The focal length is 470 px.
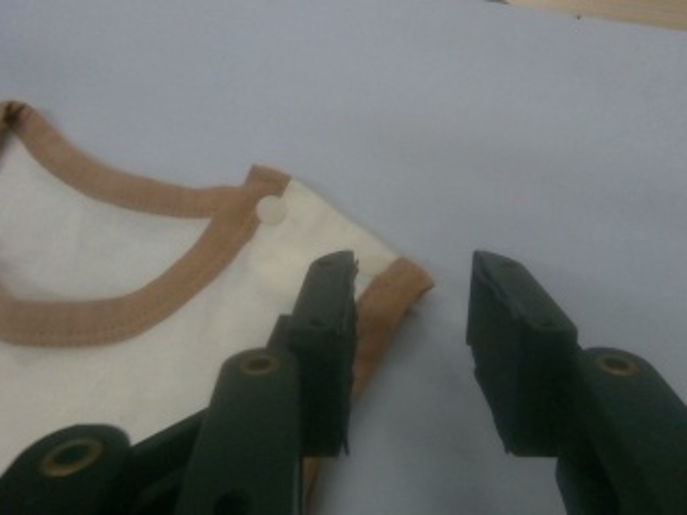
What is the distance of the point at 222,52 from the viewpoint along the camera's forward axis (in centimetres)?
19.7

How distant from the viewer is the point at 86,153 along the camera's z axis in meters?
0.176

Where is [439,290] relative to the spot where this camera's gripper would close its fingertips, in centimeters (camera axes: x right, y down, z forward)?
(1.2, 0.3, 1.9)

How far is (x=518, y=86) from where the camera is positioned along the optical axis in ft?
0.547

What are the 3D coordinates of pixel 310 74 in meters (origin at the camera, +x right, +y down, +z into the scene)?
(-0.013, -0.072, 0.183)

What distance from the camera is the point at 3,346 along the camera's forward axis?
13.9 cm

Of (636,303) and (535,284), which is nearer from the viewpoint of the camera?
(535,284)

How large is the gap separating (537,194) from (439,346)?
0.060 m

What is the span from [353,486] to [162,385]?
0.188ft

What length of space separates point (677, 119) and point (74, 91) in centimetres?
22.8

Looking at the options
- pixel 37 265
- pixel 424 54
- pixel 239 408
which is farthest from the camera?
pixel 424 54

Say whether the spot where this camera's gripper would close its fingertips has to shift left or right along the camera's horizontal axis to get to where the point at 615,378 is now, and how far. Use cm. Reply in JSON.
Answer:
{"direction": "right", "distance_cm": 2.1}

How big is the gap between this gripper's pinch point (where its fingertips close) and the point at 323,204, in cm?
4.7

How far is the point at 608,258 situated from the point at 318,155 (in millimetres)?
97

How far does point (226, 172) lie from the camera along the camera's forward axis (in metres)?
0.163

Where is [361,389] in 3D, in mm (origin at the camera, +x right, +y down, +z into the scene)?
(5, 34, 119)

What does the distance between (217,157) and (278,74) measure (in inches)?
1.80

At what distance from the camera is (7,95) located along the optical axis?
19.9cm

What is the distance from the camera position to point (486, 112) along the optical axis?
162mm

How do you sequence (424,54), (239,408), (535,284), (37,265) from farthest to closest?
(424,54), (37,265), (535,284), (239,408)

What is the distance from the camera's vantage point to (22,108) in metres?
0.183

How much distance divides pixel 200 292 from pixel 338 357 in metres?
0.080

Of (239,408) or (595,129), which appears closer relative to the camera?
(239,408)

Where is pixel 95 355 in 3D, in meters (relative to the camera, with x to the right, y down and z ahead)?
(-0.069, 0.027, 0.134)

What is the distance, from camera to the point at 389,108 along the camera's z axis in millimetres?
169

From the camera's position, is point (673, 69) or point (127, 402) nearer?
point (127, 402)

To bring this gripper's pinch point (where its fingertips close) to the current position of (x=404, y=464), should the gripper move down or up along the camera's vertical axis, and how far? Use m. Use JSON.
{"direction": "down", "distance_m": 0.043}
